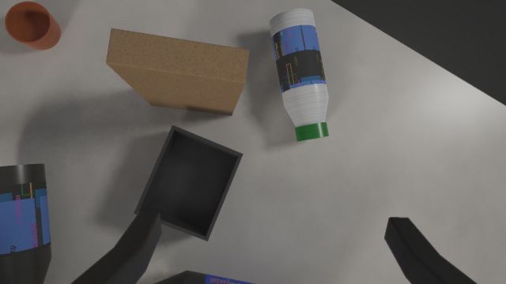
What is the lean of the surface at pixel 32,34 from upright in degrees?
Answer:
around 90 deg
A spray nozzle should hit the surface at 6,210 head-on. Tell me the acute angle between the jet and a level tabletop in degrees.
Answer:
around 78 deg
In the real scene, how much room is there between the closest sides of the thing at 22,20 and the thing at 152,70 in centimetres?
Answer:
around 9.3 cm
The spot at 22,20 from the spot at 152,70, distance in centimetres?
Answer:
around 20.1 cm
